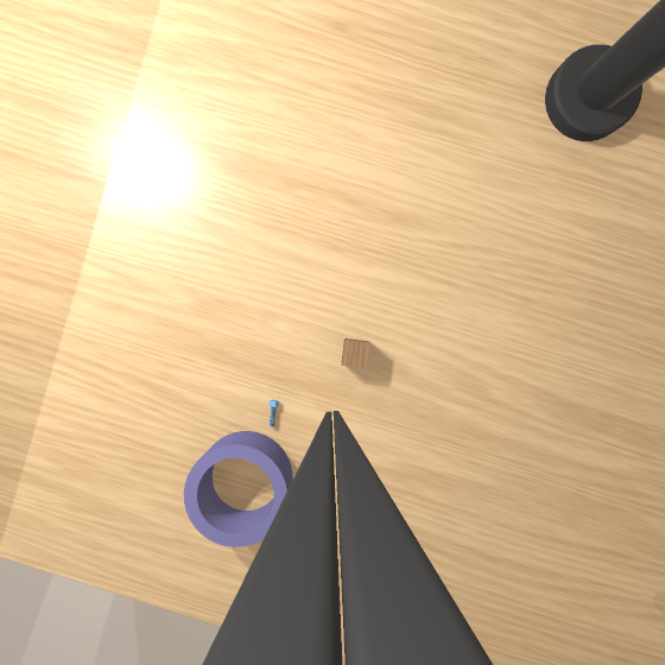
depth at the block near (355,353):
403 mm
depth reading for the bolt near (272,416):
426 mm
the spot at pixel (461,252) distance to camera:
426 mm
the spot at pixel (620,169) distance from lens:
422 mm
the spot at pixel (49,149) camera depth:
426 mm
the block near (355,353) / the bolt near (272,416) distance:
115 mm
